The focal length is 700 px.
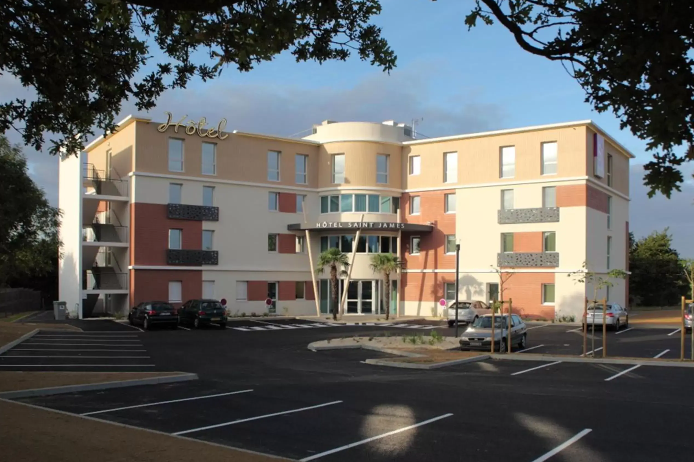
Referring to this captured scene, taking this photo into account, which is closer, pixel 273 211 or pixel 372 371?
pixel 372 371

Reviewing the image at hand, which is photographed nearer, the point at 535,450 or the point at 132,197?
the point at 535,450

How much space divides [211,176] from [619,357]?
30.7 metres

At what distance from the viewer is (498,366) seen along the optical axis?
831 inches

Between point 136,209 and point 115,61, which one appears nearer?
point 115,61

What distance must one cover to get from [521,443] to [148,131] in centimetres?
3850

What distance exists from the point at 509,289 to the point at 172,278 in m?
21.9

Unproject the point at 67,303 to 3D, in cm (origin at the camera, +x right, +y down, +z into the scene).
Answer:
(-1922, 495, 4859)

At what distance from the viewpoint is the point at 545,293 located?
45683mm

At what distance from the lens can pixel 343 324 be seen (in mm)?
41972

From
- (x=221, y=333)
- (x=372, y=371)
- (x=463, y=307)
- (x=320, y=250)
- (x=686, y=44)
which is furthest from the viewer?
(x=320, y=250)

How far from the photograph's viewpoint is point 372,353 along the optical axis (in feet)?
82.9

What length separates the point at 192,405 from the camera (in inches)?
506

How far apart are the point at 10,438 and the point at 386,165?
4363 cm

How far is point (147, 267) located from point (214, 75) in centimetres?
3453

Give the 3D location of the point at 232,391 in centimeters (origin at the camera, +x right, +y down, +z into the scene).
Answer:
(-240, 336, 1484)

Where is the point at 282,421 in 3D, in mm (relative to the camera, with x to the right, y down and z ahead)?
(-1040, 3067, 11413)

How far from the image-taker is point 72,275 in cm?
4736

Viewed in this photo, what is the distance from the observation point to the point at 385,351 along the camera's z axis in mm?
25457

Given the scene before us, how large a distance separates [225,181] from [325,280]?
10.3 metres

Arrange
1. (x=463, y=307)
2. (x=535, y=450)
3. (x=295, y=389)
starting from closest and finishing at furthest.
(x=535, y=450) < (x=295, y=389) < (x=463, y=307)

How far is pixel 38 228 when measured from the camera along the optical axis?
32589 millimetres

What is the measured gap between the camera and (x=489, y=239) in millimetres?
47863
